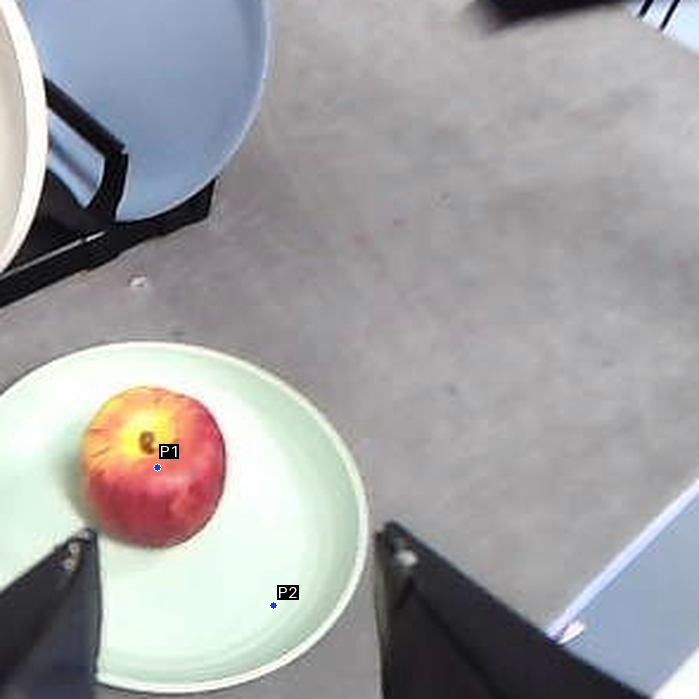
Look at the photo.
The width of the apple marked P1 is 7 centimeters.
